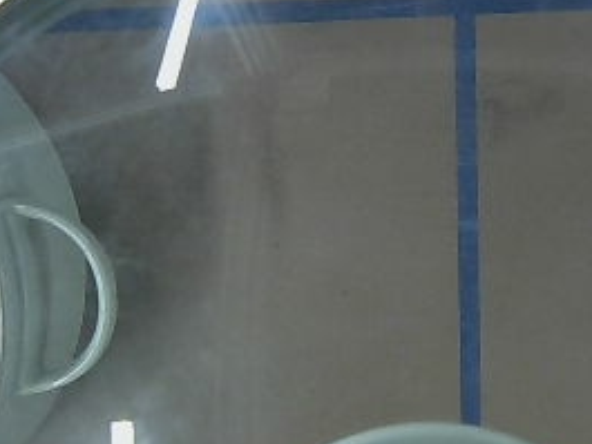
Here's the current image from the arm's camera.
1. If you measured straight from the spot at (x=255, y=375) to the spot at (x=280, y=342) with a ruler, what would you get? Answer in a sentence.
The 3D distance between the spot at (x=255, y=375) and the spot at (x=280, y=342) comes to 2.0 cm.
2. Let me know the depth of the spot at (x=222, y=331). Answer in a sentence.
The distance from the camera to the spot at (x=222, y=331) is 49.0 cm.
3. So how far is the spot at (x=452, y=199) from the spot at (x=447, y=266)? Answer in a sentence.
The Euclidean distance from the spot at (x=452, y=199) to the spot at (x=447, y=266) measures 3.3 cm.
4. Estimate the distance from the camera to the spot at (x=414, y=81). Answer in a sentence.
The distance between the camera and the spot at (x=414, y=81) comes out to 47.9 cm.
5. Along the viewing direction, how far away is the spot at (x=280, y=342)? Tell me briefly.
The scene depth at the spot at (x=280, y=342) is 50.1 cm.
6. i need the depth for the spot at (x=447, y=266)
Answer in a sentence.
Measured from the camera, the spot at (x=447, y=266) is 49.6 cm away.
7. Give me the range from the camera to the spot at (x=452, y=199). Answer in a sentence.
From the lens, the spot at (x=452, y=199) is about 49.2 cm away.
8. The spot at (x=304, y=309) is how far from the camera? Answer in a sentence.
The camera sees the spot at (x=304, y=309) at a depth of 50.0 cm.
